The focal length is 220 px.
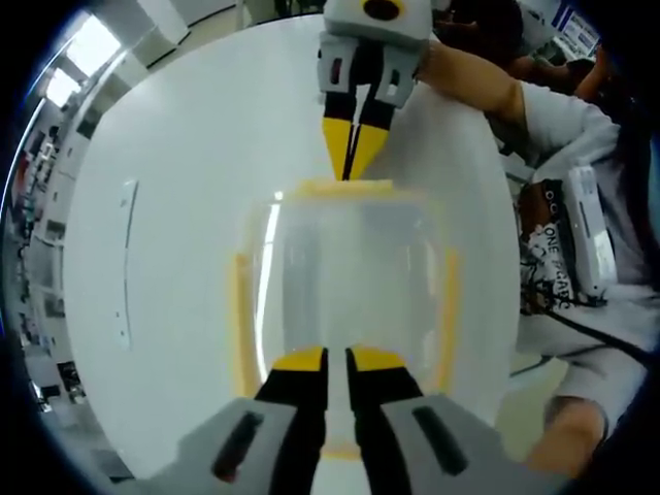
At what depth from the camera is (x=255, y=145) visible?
0.231 m

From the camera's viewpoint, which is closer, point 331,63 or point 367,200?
point 331,63

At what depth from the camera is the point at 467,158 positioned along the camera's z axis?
0.694 ft

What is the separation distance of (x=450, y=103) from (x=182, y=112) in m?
0.437

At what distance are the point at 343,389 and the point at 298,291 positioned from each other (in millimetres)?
112

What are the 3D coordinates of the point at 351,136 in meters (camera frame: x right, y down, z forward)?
(0.012, -0.079, 0.142)

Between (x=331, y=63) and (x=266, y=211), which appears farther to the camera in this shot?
(x=266, y=211)

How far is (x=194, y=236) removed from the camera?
0.222 m

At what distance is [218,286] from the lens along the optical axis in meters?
0.211

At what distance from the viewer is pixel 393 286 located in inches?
7.83

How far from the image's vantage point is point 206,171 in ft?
0.762

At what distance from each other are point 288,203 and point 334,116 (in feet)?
0.346

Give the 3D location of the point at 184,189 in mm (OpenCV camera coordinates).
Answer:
(-201, -77, 233)

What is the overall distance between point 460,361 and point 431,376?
3.6cm

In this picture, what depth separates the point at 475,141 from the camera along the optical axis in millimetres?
214

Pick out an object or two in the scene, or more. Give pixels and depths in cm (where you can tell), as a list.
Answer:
- clear storage box (345,299)
- white desk (186,258): 21.9 cm

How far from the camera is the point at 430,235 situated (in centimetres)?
20.3

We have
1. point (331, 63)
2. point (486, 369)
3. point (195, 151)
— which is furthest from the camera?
point (195, 151)
